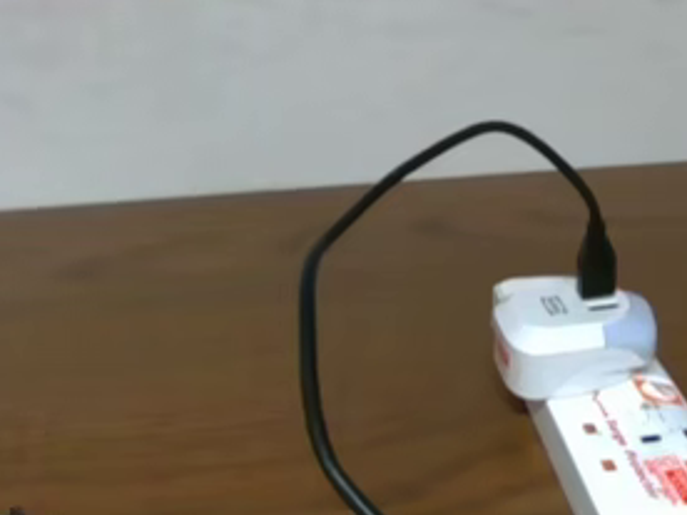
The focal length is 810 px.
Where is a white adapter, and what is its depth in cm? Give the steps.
Pixel: (573, 342)
Edge pixels: (496, 338), (655, 338)
Span in the image = 655 − 496 = 159 px
Real span ≈ 6.9 cm
Distance = focal length × real span / span in the image = 810 × 6.9 / 159 = 35.2 cm
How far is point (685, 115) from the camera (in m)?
0.637
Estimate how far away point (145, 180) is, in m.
0.592
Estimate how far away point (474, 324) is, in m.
0.445
